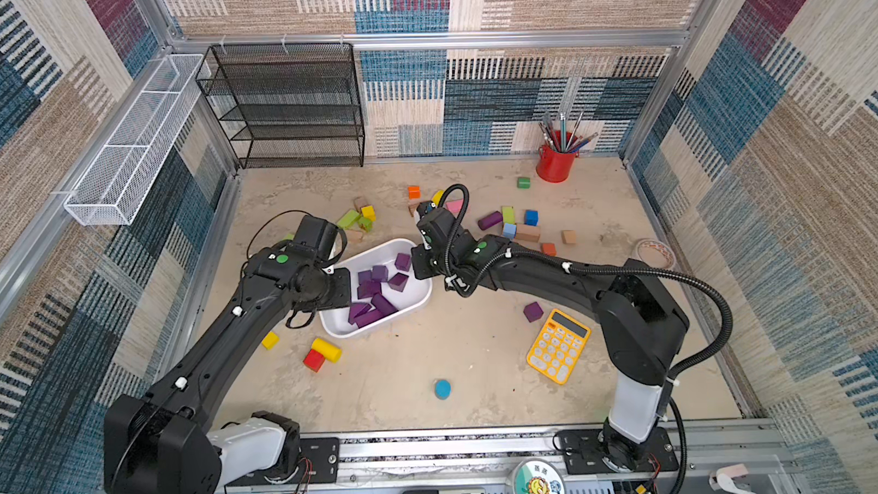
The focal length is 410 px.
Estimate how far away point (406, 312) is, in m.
0.845
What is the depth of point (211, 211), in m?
1.167
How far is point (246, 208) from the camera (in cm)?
113.3
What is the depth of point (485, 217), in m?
1.086
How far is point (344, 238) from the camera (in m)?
0.682
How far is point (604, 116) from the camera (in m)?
1.174
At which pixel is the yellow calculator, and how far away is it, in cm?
(556, 351), 86.2 cm
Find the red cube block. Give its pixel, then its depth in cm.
(314, 360), 85.9 cm
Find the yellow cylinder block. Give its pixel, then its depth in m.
(334, 353), 0.855 m
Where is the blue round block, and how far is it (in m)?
(443, 388), 0.813 m
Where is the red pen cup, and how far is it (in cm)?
(554, 167), 116.8 cm
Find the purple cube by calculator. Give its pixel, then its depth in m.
(533, 314), 0.907 m
